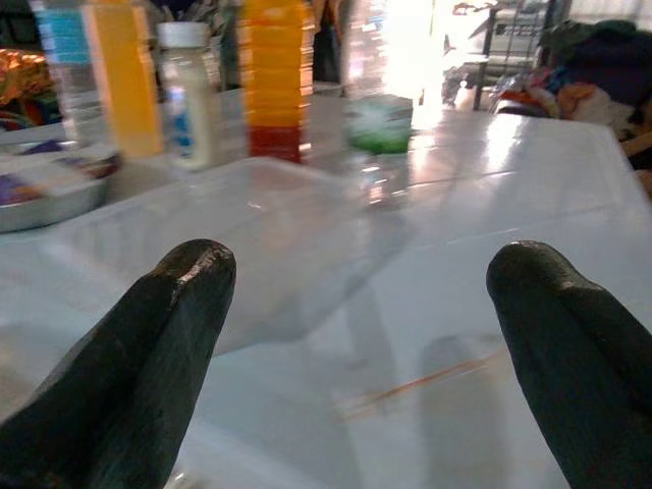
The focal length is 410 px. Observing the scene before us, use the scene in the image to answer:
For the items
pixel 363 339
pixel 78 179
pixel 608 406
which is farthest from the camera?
pixel 78 179

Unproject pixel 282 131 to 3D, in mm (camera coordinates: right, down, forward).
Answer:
(-44, -108, 411)

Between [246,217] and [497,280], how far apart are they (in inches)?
9.55

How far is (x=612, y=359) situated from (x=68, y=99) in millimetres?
567

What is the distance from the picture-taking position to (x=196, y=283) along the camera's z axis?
0.257 ft

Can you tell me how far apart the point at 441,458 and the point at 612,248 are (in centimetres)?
23.3

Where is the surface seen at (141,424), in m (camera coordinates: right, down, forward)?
(-0.027, 0.027, 0.060)

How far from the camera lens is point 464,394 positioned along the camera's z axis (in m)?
0.174

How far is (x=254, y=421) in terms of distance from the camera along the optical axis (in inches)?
6.34

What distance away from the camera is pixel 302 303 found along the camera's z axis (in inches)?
8.93

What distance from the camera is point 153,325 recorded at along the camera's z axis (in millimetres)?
65

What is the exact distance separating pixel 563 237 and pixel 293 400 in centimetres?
24.7

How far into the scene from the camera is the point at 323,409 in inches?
6.55

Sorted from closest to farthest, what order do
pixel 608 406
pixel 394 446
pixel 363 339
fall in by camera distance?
pixel 608 406, pixel 394 446, pixel 363 339

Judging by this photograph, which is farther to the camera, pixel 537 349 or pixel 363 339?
pixel 363 339

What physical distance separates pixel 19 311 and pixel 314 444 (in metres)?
0.177

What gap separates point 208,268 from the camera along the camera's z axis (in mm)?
86

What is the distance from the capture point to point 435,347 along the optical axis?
0.198 meters

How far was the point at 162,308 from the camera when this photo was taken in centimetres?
6.8

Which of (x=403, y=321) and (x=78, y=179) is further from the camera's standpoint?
(x=78, y=179)

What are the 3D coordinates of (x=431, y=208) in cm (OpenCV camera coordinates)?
(8.8, -2.7, 34.8)

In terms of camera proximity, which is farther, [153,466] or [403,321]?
[403,321]

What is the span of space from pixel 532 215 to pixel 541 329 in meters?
0.298
